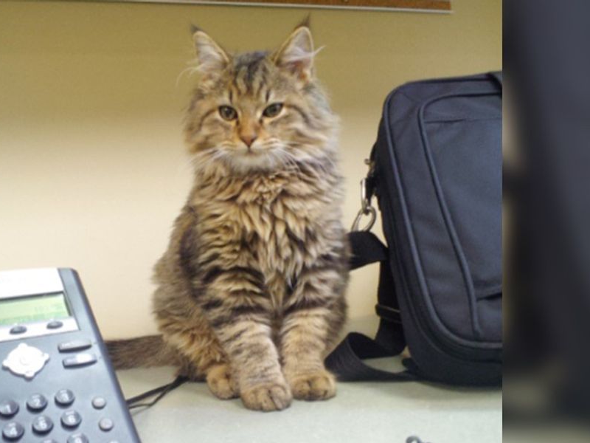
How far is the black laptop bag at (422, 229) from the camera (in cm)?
77.7
